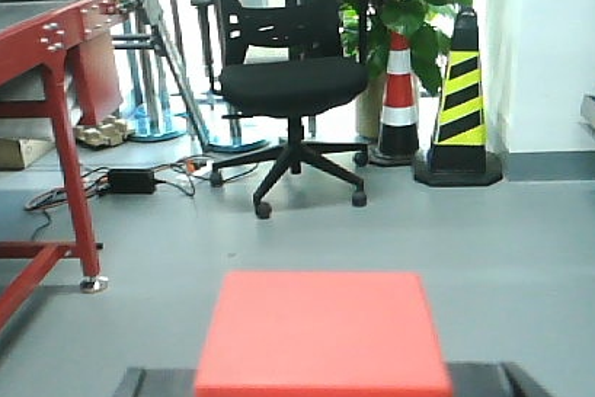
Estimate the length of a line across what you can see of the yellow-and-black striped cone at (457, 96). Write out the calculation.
Actual size ≈ 61.1 cm
Endpoints: (457, 16), (457, 185)
Apparent size = 185 - 16 = 169 px
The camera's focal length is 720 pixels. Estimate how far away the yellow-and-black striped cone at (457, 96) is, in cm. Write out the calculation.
Distance = focal length * actual size / apparent size = 720 * 61.1 / 169 = 260.3 cm
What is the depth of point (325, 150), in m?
2.889
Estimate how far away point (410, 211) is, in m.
2.524
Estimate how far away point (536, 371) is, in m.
1.677
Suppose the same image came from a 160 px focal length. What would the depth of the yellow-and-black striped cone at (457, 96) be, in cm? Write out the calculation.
Distance = focal length * actual size / apparent size = 160 * 61.1 / 169 = 57.8 cm
